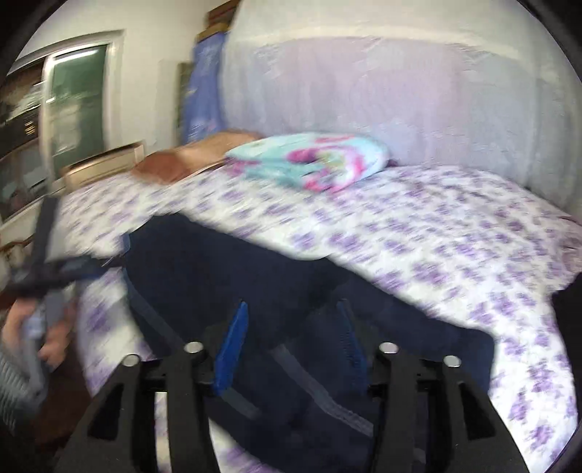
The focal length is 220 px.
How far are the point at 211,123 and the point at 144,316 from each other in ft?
4.642

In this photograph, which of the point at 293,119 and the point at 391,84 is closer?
the point at 391,84

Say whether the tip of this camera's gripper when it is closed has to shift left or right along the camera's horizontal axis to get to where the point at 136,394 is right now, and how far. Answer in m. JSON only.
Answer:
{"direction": "left", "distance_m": 0.050}

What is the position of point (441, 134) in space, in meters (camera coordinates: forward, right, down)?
(0.606, 0.540, -0.408)

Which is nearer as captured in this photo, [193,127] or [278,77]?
[278,77]

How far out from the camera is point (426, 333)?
204mm

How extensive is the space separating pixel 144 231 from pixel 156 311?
0.150 m

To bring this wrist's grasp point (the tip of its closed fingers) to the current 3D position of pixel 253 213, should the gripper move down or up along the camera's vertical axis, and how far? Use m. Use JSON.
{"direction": "up", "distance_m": 0.106}

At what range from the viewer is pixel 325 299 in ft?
0.844

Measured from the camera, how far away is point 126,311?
21.3 cm

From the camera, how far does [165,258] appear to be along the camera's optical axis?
0.878 ft

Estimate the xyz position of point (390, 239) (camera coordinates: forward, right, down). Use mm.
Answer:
(413, 192, -15)

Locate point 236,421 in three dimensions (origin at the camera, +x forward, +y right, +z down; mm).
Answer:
(140, -46, 144)

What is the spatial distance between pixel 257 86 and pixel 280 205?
0.833m

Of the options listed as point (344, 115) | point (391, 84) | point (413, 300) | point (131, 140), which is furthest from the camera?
point (131, 140)

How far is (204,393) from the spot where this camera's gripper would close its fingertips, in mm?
77

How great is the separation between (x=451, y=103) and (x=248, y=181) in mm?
775

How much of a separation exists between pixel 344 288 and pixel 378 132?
29.53 inches

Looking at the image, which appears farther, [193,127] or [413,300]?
[193,127]

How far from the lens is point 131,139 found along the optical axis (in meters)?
1.179

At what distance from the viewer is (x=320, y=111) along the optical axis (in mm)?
838

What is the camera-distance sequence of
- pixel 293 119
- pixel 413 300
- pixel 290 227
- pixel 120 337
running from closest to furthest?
pixel 120 337
pixel 413 300
pixel 290 227
pixel 293 119

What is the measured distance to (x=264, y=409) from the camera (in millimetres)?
152

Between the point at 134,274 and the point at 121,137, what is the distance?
1.557 meters

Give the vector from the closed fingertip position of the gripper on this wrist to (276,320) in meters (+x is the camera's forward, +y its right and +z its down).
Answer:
(0.106, -0.018, 0.043)

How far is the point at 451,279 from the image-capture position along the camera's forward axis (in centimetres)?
30.7

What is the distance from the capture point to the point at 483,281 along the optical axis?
0.302m
